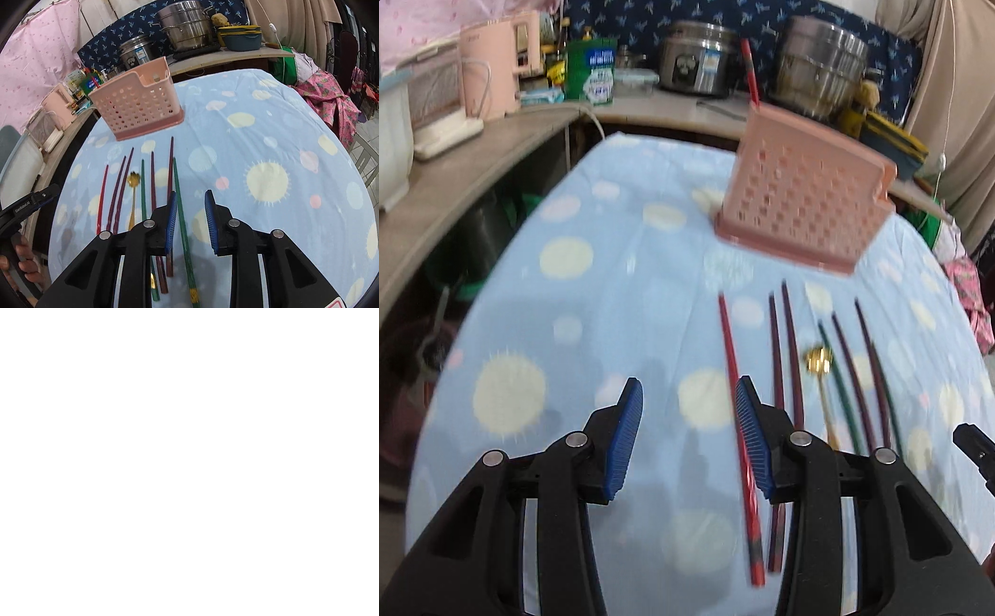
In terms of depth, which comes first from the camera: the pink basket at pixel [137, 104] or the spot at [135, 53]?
The pink basket at pixel [137, 104] is the nearer one.
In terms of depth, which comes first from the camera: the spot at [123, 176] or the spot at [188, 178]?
The spot at [188, 178] is the nearer one.
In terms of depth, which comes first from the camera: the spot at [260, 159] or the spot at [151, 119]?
The spot at [260, 159] is the nearer one.
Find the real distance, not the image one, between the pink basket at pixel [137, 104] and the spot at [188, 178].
Close to 0.188 m.
